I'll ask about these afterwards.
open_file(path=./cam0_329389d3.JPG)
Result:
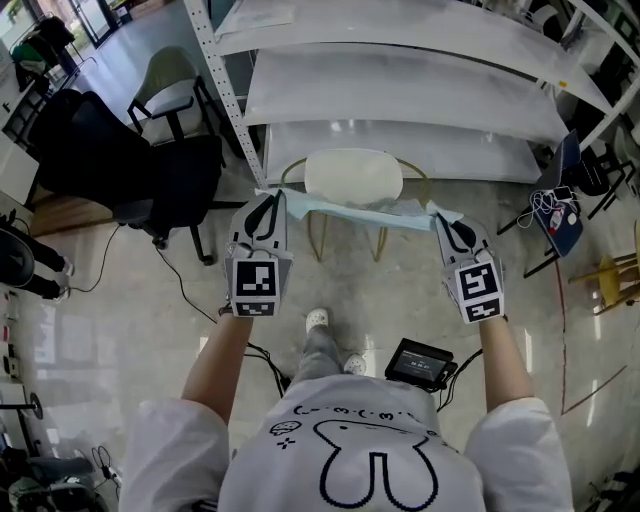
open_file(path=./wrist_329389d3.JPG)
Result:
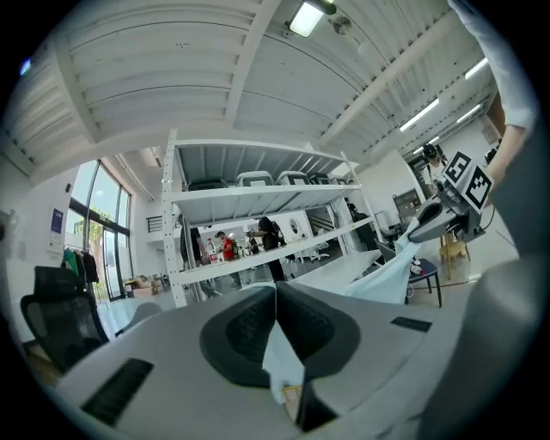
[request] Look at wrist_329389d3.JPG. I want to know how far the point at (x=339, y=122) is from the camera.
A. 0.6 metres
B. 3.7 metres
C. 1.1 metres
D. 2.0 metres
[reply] D
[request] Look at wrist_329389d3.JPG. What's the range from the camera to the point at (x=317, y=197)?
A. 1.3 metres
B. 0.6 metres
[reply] A
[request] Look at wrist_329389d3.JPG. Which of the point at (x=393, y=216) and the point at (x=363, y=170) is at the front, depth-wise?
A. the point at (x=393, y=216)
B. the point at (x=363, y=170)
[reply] A
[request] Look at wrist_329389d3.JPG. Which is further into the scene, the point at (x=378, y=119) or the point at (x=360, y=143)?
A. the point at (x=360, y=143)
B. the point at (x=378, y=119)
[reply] A
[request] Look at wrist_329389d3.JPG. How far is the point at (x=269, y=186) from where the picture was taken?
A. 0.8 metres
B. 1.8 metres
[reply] A
